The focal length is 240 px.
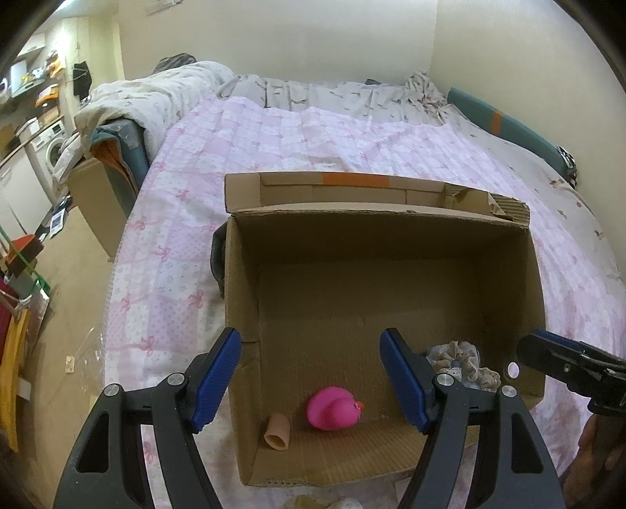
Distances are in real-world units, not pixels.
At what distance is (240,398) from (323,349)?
0.107m

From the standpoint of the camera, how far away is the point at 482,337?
23.3cm

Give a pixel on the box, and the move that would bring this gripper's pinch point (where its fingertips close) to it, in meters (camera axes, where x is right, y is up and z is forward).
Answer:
[391,250], offset (0.080, 0.050, 0.098)

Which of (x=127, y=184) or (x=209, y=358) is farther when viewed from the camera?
(x=127, y=184)

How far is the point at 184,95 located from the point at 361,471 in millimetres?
816

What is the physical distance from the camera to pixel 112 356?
224mm

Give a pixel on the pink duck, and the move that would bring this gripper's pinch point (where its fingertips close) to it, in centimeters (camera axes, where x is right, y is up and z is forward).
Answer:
(335,408), offset (2.1, -8.6, 4.9)

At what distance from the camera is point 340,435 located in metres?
0.182

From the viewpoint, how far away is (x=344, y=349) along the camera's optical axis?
22.6 centimetres

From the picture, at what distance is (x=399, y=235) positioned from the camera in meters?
0.192

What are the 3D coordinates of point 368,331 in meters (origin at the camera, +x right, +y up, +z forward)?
(0.059, -0.065, 0.233)

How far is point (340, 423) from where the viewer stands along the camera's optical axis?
0.173 metres

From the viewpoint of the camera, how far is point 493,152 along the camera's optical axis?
2.354 feet

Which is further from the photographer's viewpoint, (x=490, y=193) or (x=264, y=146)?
(x=264, y=146)

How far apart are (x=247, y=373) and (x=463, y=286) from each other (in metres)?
0.258

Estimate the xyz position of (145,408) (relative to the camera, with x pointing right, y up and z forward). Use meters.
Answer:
(-0.057, -0.049, 0.058)

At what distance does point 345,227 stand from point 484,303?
21.7 centimetres

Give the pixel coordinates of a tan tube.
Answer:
(276,430)

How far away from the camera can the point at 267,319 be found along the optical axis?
23.1 centimetres
